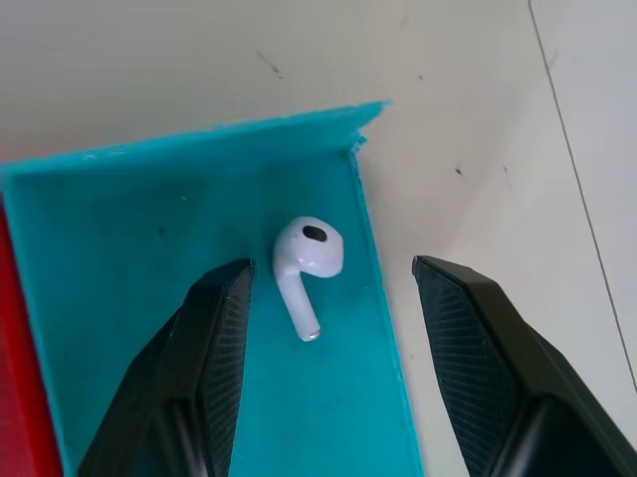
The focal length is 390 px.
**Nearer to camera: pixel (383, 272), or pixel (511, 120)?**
pixel (383, 272)

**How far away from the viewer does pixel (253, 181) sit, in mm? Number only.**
117

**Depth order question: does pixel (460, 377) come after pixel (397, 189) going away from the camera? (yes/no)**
no

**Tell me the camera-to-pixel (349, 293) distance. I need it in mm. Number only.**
121

